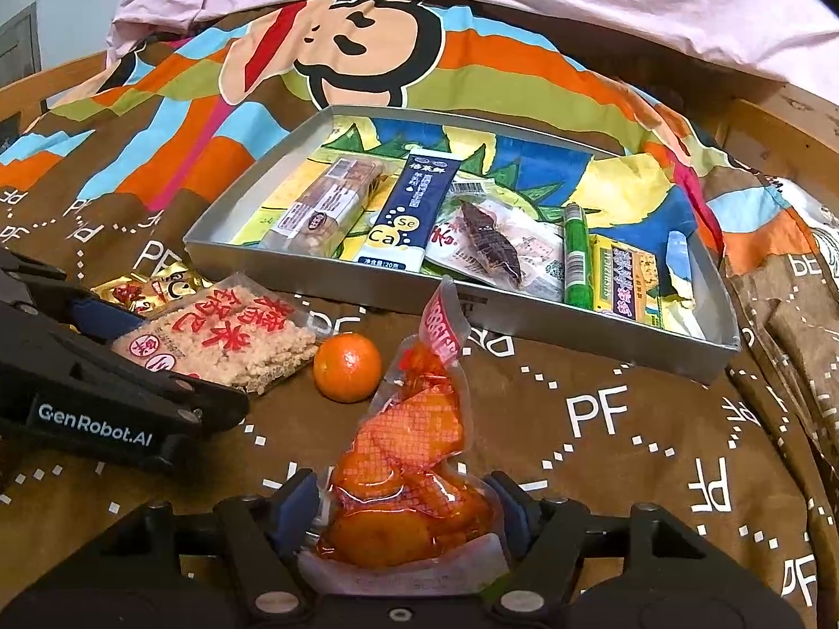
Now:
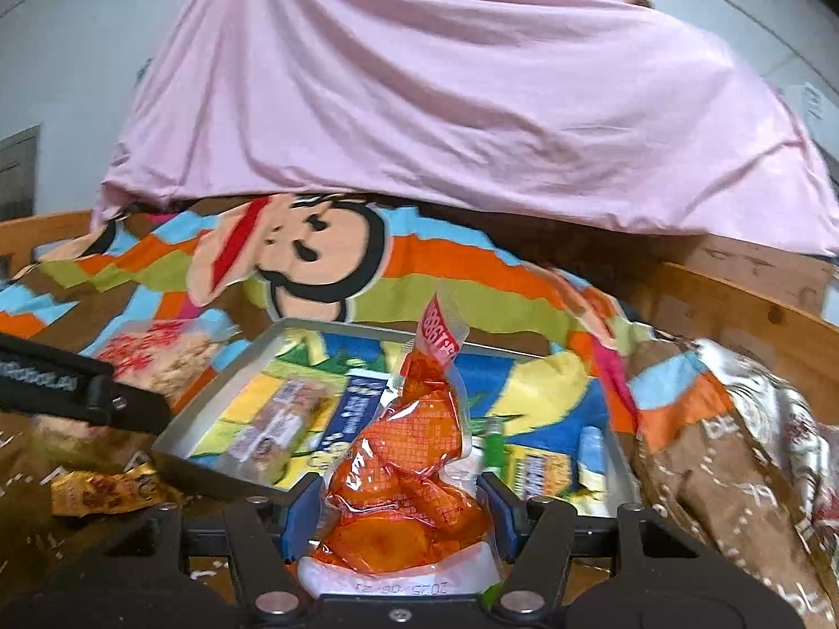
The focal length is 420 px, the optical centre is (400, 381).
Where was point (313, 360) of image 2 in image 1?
[367, 145]
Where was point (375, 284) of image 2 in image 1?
[431, 74]
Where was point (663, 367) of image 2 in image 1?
[743, 196]
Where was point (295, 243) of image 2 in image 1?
[338, 39]
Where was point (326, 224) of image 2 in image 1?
[372, 20]
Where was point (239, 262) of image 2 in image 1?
[276, 59]
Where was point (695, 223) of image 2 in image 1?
[773, 69]
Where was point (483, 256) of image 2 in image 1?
[549, 57]
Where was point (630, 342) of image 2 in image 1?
[705, 165]
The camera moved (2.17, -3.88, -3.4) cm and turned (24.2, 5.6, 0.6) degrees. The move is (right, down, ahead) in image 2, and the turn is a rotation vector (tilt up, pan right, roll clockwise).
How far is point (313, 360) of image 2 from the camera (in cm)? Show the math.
Same point in image 1: (367, 145)
Lens distortion: too large to triangulate
Estimated depth ≈ 46.4 cm
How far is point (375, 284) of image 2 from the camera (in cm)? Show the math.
Same point in image 1: (431, 74)
Lens distortion: too large to triangulate
Estimated depth ≈ 54.5 cm
